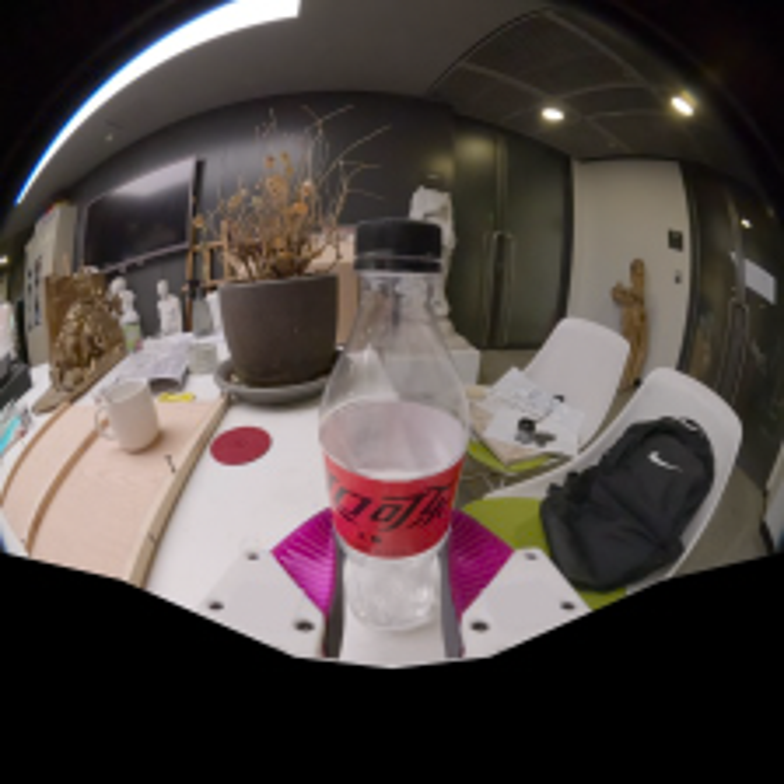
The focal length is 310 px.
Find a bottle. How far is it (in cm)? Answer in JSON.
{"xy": [393, 428], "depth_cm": 8.4}
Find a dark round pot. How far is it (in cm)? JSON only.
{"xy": [278, 334], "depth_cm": 45.0}
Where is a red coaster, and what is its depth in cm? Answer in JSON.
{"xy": [243, 446], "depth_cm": 37.1}
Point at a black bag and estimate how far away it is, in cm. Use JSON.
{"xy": [617, 519], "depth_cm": 44.8}
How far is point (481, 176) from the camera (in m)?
2.498
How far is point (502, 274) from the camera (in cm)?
300.6
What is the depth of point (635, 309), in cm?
208.6
